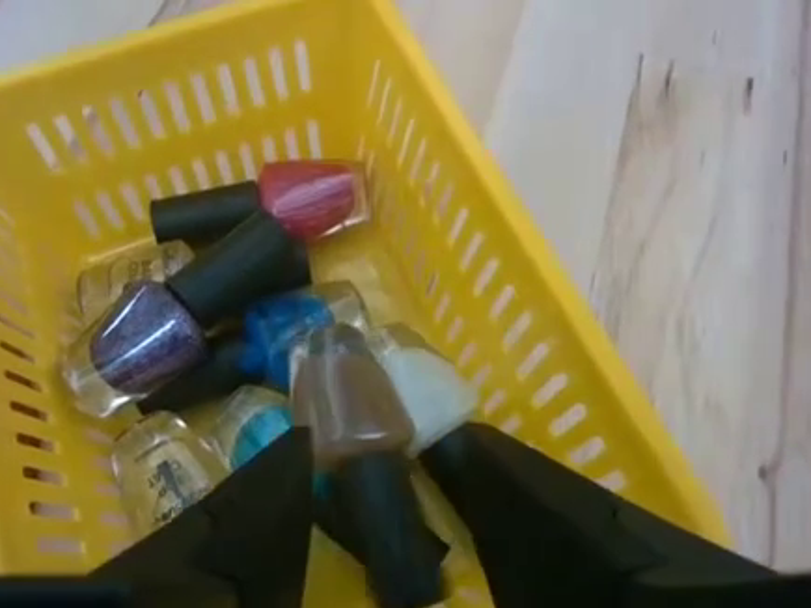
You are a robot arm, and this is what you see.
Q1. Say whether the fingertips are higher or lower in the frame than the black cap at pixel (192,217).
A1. lower

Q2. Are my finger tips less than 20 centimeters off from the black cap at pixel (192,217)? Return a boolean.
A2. true

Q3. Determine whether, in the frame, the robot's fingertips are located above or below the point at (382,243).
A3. below

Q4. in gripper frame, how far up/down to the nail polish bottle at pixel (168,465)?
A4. down by 2.0 centimeters

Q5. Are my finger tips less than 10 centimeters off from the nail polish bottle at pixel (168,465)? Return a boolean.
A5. true

